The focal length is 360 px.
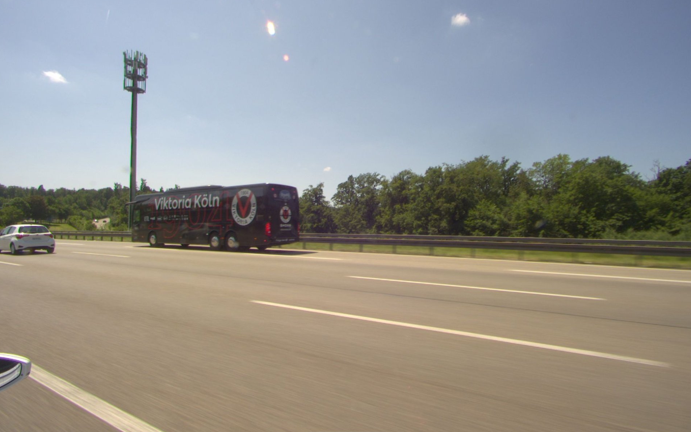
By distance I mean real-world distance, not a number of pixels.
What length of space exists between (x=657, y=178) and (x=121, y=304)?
321ft

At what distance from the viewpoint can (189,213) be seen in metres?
21.1

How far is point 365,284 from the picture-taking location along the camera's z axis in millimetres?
9021

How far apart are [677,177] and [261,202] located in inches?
3574

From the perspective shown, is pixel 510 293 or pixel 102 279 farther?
pixel 102 279

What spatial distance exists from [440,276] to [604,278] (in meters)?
4.39

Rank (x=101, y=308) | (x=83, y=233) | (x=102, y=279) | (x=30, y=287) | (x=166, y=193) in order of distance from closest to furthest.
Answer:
(x=101, y=308) → (x=30, y=287) → (x=102, y=279) → (x=166, y=193) → (x=83, y=233)

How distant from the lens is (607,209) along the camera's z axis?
2746 inches

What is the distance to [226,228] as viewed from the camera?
19174 mm

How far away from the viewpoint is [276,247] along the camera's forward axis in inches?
791

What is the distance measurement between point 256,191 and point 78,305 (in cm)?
1184

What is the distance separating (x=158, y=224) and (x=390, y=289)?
19.6 metres

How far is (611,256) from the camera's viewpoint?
16227 millimetres

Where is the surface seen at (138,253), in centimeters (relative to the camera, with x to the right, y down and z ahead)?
(-1098, 190, 1883)

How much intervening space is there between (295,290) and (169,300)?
102 inches

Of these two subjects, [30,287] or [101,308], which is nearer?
[101,308]

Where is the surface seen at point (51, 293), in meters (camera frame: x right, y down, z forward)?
(-6.68, 1.68, 8.05)

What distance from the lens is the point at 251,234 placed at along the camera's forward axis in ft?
59.8

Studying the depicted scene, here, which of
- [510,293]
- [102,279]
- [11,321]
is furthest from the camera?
[102,279]

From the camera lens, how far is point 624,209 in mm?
68158

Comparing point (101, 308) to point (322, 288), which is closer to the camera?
point (101, 308)

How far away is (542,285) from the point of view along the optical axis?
876 cm

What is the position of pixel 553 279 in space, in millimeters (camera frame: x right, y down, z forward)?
(5757, 1684, 9807)
